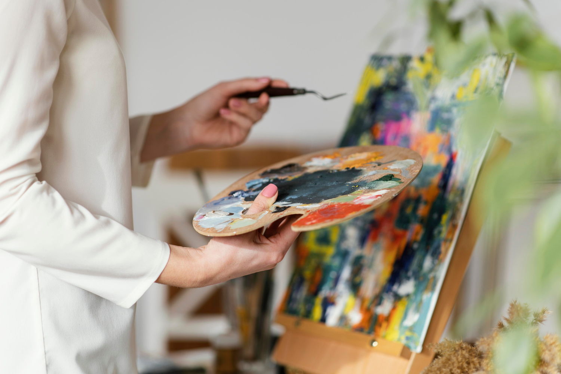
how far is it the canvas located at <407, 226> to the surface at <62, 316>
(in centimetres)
51.1 centimetres
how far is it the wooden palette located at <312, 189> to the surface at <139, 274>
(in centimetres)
22.3 centimetres
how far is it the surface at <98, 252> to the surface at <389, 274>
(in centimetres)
45.1 centimetres
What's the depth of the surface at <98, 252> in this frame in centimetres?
75.3 centimetres
